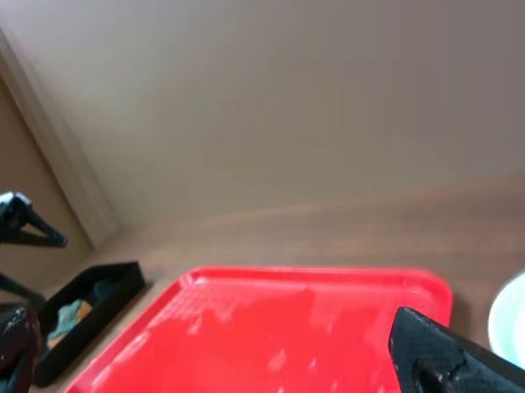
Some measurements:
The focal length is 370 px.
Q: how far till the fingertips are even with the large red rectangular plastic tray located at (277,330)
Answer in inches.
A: 9.7
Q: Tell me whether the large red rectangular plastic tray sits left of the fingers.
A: nope
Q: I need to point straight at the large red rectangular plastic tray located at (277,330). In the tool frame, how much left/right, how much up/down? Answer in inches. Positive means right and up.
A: 2.8, -10.0
